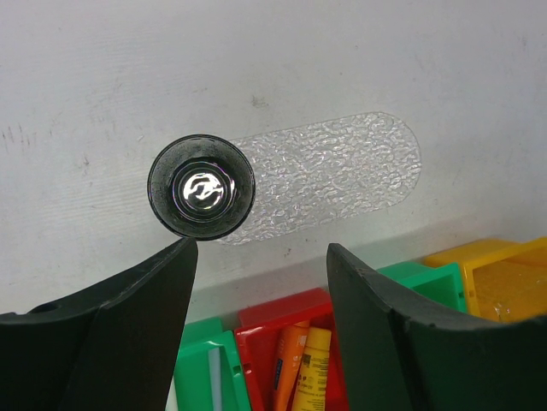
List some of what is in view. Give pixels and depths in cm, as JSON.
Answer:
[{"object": "cup", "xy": [201, 185], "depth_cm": 34.2}]

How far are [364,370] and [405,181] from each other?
371 millimetres

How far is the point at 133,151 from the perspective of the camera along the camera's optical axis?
35.4 cm

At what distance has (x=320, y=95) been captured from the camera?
39.6 cm

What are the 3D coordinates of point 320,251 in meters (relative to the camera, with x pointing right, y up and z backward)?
(0.059, -0.050, -0.401)

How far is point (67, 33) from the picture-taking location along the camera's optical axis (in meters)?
0.34

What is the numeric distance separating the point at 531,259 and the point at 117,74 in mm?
505

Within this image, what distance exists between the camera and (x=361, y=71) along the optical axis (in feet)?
1.33

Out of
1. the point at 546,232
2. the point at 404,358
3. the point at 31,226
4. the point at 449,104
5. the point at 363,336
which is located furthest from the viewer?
the point at 546,232

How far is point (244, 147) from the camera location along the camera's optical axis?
379 mm

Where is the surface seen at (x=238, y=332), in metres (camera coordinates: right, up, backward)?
(-0.031, -0.112, -0.304)

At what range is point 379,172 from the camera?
0.41 metres

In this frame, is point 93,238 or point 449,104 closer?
point 93,238

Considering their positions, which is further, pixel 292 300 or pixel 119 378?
pixel 292 300

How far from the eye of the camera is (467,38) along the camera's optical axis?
1.429 feet

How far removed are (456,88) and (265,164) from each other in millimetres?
275

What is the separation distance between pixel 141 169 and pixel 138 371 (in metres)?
0.30

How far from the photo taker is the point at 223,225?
11.11 inches
